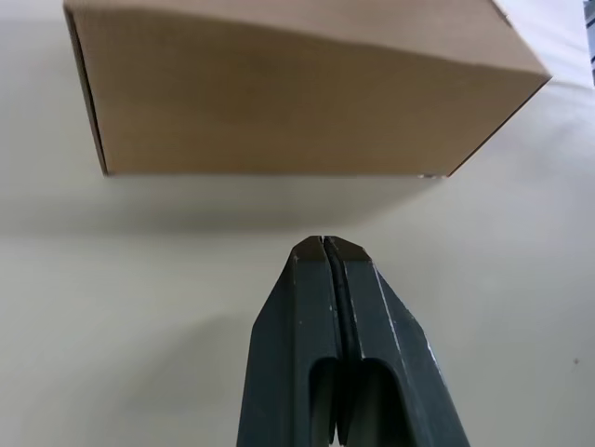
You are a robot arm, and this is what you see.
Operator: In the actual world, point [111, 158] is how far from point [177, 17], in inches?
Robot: 2.1 in.
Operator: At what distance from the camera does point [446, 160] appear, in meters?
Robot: 0.176 m.
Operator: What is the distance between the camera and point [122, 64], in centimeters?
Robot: 8.9 cm.
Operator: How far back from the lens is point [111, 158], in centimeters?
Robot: 11.6 cm.
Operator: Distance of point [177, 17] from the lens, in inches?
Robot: 3.2 in.
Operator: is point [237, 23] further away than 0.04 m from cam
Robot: Yep.
